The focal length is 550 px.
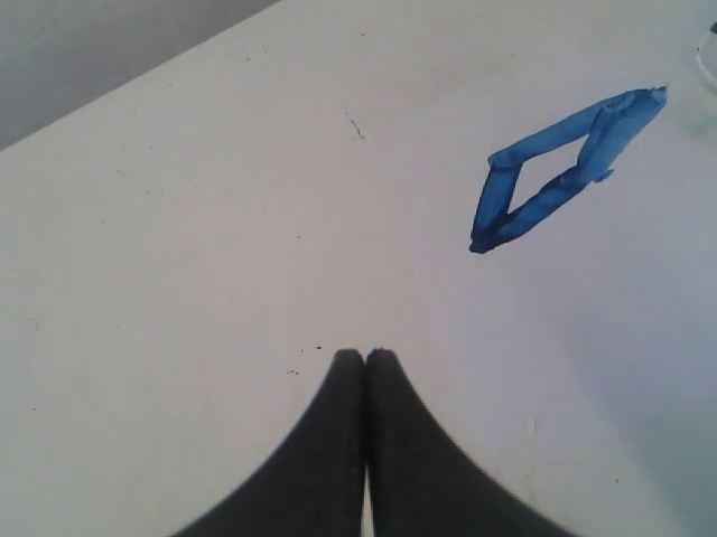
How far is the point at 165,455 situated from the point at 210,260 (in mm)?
157

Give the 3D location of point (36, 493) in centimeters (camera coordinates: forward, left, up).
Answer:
(39.1, 22.5, -17.6)

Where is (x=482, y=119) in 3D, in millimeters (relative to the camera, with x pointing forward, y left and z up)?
(460, -104, 104)

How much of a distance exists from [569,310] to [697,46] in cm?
22.8

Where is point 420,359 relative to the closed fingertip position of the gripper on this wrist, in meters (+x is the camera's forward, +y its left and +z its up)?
(0.237, -0.040, -0.043)

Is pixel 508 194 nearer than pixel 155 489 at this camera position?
No

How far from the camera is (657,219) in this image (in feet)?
1.19

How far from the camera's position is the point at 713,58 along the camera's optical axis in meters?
0.39

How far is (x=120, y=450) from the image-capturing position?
1.278 feet

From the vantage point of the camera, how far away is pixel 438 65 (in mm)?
514

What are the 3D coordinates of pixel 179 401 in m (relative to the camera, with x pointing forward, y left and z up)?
(0.397, 0.127, -0.113)

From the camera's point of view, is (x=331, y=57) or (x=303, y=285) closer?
(x=303, y=285)

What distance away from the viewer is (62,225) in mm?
554

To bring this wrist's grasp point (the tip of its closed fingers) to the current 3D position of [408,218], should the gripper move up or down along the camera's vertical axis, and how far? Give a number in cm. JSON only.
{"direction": "up", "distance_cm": 5.1}

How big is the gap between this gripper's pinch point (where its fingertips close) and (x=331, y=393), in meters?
0.03

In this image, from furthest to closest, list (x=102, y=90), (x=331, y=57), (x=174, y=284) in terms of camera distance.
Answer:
(x=102, y=90)
(x=331, y=57)
(x=174, y=284)

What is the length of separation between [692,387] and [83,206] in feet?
1.76

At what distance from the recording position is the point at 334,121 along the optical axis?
515 millimetres

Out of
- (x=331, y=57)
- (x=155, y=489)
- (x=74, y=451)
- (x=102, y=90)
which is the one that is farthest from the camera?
(x=102, y=90)

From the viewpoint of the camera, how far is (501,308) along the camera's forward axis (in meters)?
0.36

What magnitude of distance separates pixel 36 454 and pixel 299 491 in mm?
430

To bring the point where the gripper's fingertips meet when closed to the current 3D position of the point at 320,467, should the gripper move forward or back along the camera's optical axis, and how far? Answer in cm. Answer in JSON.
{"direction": "back", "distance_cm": 4.6}

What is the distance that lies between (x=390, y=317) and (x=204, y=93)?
36.6cm

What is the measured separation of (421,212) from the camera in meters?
0.42

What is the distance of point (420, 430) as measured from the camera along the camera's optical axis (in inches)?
3.30

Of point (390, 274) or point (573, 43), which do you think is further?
point (573, 43)

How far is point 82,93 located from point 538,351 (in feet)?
2.15
